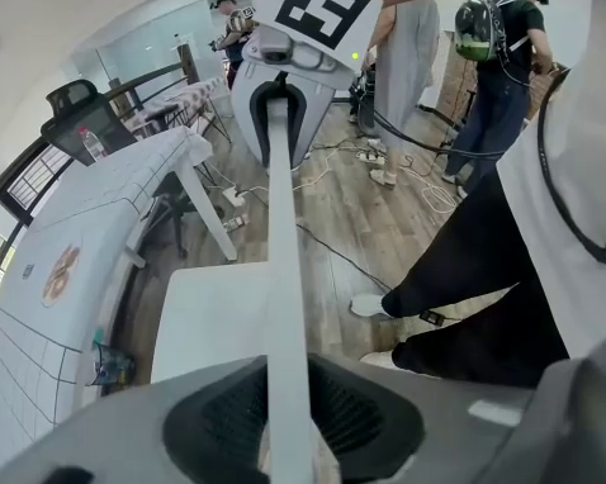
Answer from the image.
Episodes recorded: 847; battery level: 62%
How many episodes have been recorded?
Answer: 847 episodes have been recorded.
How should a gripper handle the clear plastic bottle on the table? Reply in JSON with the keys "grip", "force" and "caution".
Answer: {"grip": "around the middle of the body, keeping it upright", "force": "gentle", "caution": "squeezing too hard could crush the thin plastic"}
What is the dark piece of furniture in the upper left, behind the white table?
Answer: It is a black office chair.
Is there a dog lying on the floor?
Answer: No, there is no dog on the floor.
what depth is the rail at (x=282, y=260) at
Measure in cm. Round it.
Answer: Its depth is about 12 centimetres.
